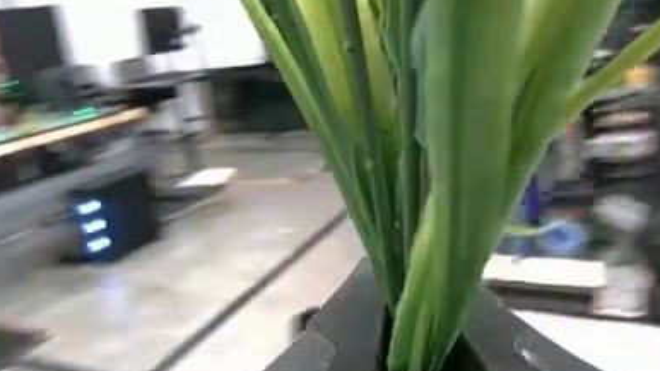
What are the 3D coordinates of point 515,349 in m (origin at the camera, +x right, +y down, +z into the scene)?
(0.023, 0.020, 0.068)

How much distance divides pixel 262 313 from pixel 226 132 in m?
3.588

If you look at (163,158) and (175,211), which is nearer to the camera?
(175,211)

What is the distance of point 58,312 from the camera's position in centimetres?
298.0

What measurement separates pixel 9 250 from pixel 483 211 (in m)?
3.796

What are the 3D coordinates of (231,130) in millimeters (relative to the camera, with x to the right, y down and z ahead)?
(-1041, -582, 5975)

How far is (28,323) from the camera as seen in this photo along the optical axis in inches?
113.00

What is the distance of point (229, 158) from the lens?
5657 millimetres

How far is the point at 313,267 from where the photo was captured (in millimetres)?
3096

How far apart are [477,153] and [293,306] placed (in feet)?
8.837

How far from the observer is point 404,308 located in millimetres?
78

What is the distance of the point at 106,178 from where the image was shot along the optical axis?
353.3 centimetres

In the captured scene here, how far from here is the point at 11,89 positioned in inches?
154.84

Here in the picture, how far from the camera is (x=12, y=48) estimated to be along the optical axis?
3.952m

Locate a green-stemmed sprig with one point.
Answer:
(450,81)

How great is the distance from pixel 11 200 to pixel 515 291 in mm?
3247

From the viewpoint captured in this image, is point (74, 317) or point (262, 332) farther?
point (74, 317)

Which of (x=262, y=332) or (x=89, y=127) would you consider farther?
(x=89, y=127)
